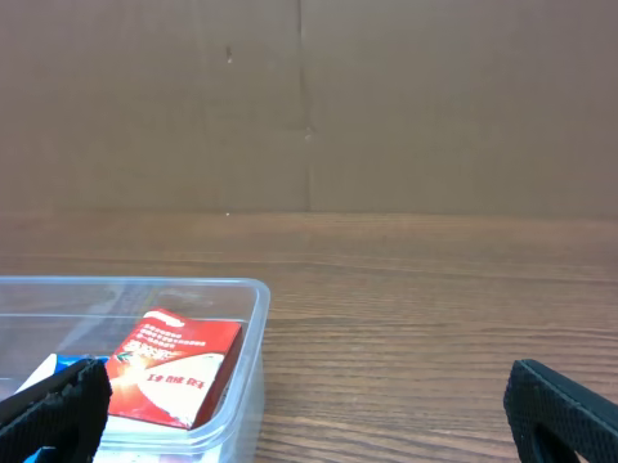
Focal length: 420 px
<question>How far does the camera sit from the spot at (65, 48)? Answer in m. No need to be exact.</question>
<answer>0.59 m</answer>
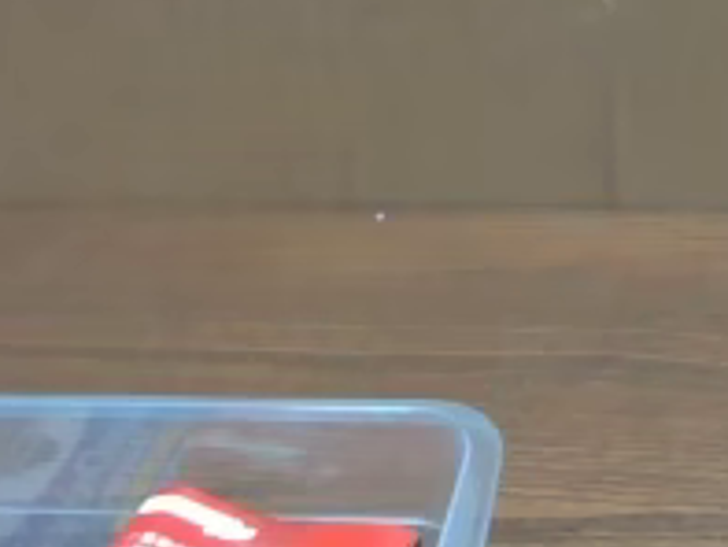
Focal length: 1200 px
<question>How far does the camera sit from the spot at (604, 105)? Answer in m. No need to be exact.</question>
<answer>0.61 m</answer>
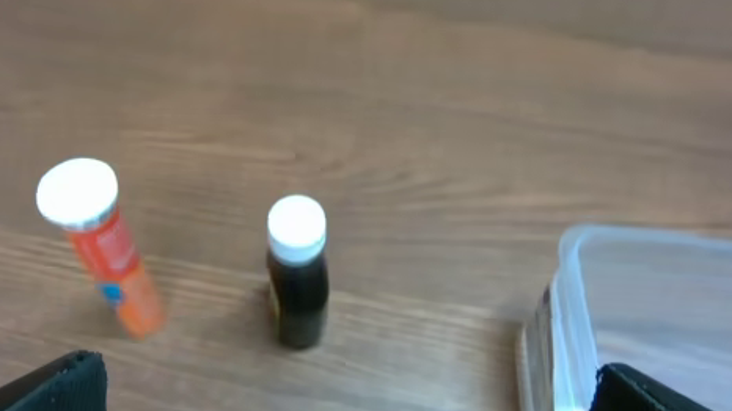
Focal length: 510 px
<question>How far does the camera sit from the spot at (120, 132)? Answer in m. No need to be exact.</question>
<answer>0.43 m</answer>
